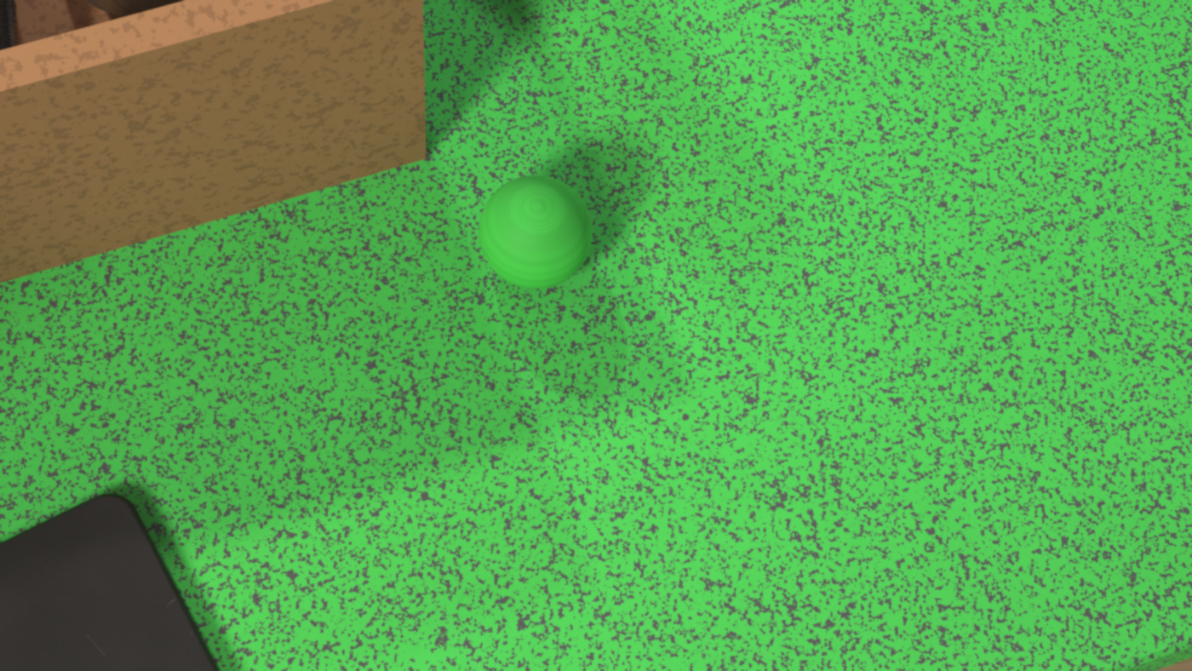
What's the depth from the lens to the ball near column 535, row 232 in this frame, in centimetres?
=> About 71.7 centimetres.
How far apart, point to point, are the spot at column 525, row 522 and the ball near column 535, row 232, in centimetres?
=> About 9.9 centimetres.
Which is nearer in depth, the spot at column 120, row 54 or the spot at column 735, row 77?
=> The spot at column 120, row 54.
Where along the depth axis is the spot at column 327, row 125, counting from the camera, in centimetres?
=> About 72.1 centimetres.
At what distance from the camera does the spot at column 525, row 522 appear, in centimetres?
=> About 71.5 centimetres.
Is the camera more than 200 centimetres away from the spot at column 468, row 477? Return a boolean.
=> False
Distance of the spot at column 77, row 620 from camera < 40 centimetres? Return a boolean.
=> False
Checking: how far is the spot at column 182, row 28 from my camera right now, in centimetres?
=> About 64.5 centimetres.
